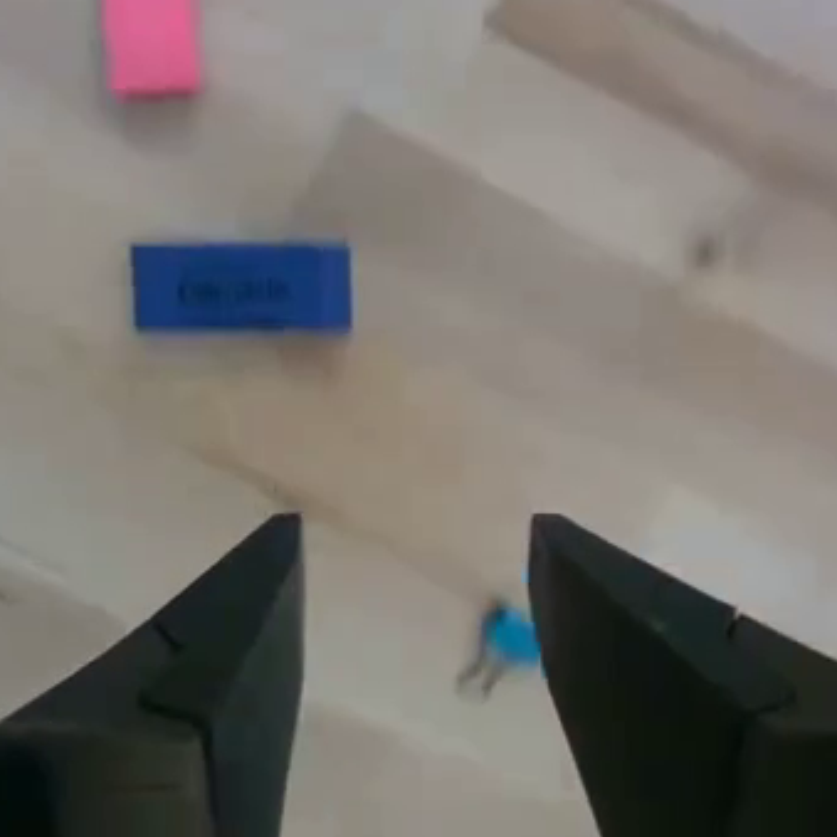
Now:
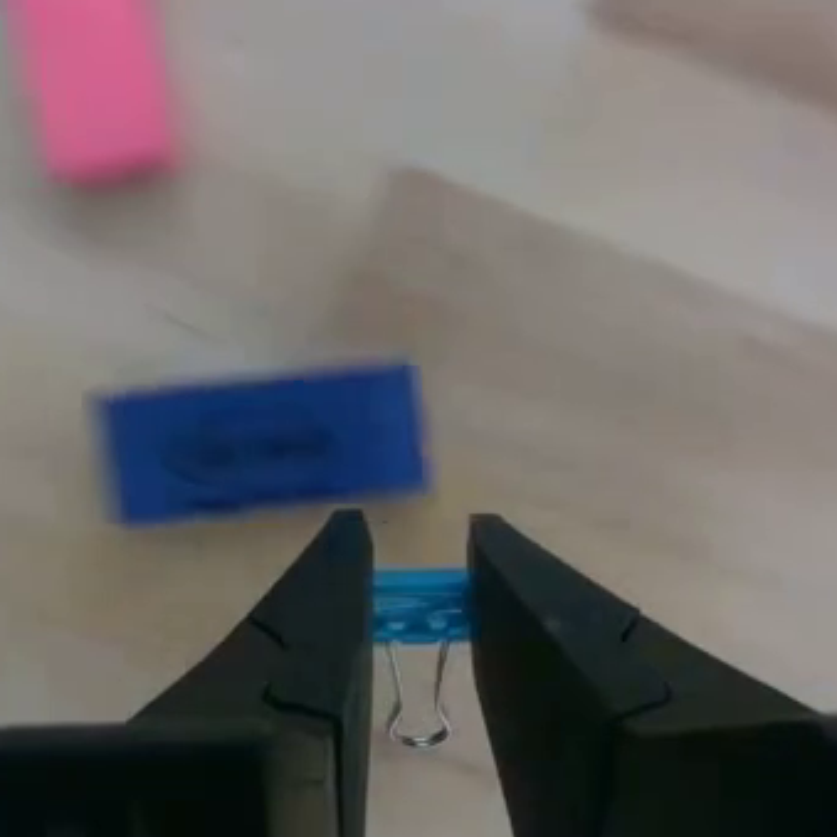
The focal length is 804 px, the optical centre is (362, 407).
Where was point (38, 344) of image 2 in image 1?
[92, 206]
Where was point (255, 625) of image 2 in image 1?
on the gripper
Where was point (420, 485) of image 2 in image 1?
[346, 329]
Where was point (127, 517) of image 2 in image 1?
[144, 328]
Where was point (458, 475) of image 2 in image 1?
[370, 327]
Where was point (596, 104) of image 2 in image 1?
[487, 87]
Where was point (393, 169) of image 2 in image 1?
[347, 114]
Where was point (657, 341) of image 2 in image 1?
[512, 251]
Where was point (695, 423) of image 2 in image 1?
[531, 309]
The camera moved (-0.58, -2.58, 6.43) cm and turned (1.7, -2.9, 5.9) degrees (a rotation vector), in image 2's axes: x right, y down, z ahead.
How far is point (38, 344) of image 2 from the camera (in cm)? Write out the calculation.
Same point in image 1: (92, 206)
Lens distortion: small
Without the rotation = (92, 206) rotated by (-1.7, 2.9, -5.9) degrees = (121, 260)
Shift in y = 260 − 344 = -84 px
Pixels from centre = 260 − 407 = -147 px
Depth = (focal length × move down − pixels from centre × move ahead) ÷ shift = (804 × (-2.58) − (-147) × 6.43) ÷ (-84) = (-2074.32 − (-945.21)) ÷ (-84) = -1129.11 ÷ (-84) = 13.4 cm
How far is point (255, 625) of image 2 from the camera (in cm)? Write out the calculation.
Same point in image 1: it moves with the camera, so can't triangulate
Estimated depth ≈ 7.2 cm
